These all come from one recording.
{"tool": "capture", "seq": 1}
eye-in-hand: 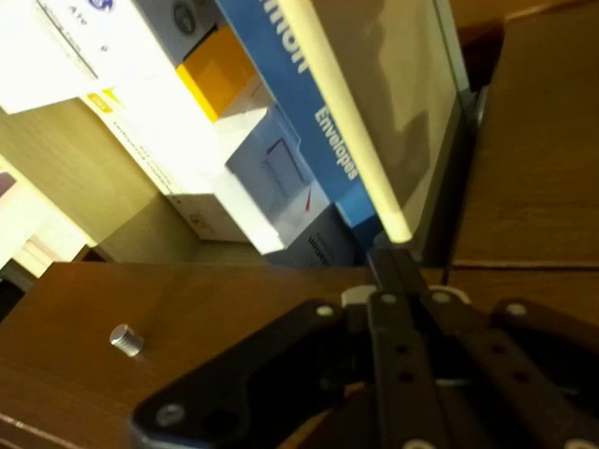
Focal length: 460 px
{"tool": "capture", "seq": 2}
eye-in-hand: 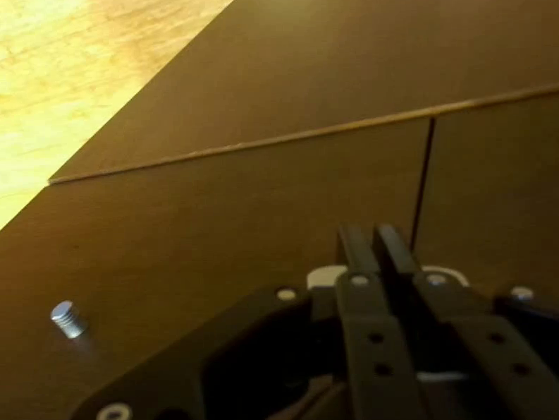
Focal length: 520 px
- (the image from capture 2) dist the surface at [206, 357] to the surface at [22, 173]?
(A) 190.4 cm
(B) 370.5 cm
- (A) 190.4 cm
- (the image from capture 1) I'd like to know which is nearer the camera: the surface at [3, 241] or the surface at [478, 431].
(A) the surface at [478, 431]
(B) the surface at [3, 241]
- (A) the surface at [478, 431]
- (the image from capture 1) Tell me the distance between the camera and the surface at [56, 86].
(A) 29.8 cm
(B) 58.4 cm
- (A) 29.8 cm
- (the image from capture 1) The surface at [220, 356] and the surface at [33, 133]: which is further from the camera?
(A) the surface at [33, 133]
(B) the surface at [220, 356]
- (A) the surface at [33, 133]
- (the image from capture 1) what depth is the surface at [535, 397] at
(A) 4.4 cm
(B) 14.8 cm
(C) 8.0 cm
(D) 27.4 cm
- (C) 8.0 cm
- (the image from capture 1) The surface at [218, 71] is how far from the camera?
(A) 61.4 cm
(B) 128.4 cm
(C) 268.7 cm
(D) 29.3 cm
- (D) 29.3 cm
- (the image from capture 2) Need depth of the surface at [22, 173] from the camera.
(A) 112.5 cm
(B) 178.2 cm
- (B) 178.2 cm
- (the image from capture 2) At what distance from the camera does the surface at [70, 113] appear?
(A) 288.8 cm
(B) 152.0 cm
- (B) 152.0 cm
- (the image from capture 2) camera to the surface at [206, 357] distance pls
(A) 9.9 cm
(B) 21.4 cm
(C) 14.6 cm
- (A) 9.9 cm
